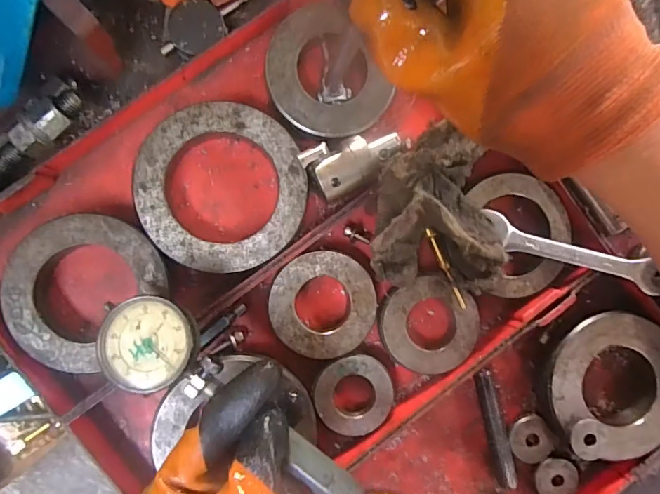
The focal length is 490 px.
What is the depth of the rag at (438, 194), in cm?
34.6
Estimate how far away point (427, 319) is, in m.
0.364
